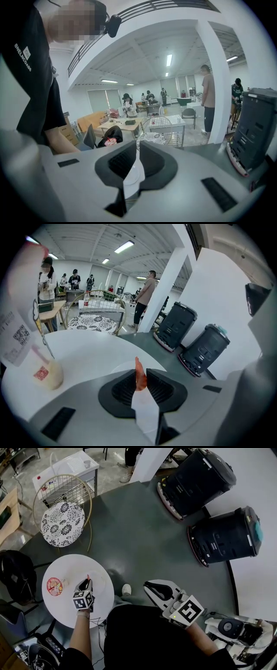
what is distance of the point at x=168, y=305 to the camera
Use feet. 12.7 feet
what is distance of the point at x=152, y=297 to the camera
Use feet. 4.3 feet
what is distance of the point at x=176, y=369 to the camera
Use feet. 3.5 feet
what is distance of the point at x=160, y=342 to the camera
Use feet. 5.0 feet
